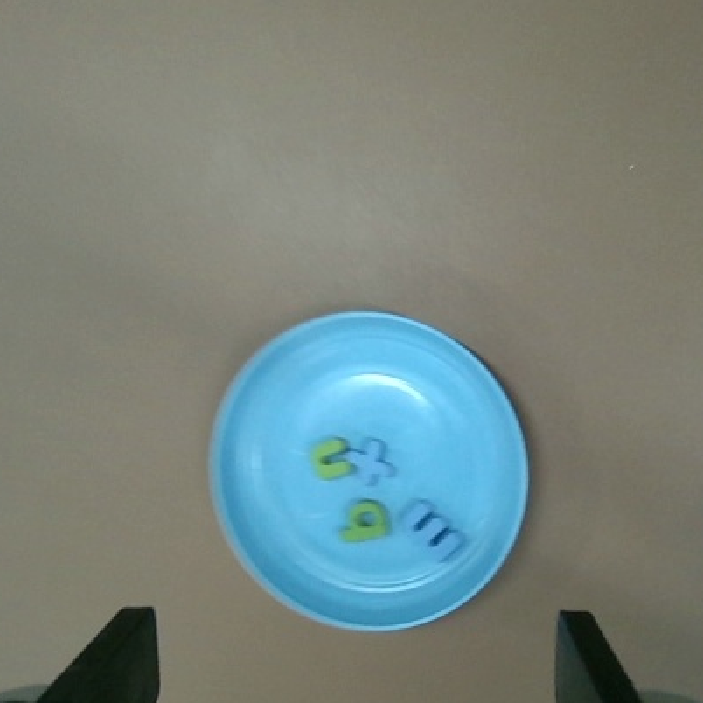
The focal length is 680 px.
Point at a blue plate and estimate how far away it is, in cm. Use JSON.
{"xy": [371, 473], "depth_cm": 43.6}
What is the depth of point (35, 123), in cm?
46.8
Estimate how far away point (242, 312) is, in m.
0.452
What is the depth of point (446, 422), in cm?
42.8
